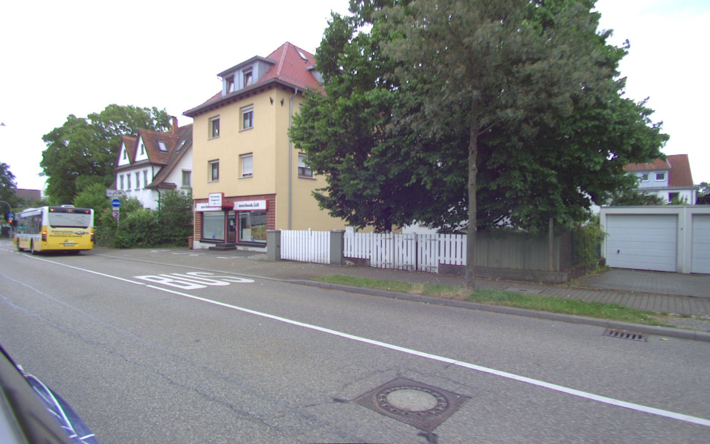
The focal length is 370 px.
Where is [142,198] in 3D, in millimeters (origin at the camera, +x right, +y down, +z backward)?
(-17900, -1912, -31962)

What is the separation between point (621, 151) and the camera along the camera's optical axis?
343 inches

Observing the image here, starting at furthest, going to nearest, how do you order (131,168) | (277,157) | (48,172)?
(48,172)
(131,168)
(277,157)

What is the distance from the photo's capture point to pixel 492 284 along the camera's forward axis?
28.8 feet

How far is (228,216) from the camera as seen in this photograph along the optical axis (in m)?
23.3

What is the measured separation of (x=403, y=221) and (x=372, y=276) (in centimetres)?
215

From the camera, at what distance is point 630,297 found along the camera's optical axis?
7.15 metres

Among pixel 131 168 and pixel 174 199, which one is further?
pixel 131 168

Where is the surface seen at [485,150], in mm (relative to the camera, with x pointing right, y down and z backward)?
(3575, -1788, -9680)

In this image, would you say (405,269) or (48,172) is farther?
(48,172)

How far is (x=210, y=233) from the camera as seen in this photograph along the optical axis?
25.1 metres

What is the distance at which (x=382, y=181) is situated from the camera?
10256mm

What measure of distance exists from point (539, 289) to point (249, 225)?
22.5 metres

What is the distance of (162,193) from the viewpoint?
29.7 meters

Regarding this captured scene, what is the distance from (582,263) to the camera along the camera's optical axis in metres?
11.3

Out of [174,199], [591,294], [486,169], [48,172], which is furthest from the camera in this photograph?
[48,172]

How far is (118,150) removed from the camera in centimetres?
4037

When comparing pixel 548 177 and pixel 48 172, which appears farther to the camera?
pixel 48 172

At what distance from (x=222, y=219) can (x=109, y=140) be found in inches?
1171

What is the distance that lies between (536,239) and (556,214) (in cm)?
75

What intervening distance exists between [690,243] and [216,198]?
2270 centimetres

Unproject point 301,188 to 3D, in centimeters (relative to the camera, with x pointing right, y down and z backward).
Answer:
(-281, -182, -2157)

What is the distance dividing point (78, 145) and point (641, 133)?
44.1m
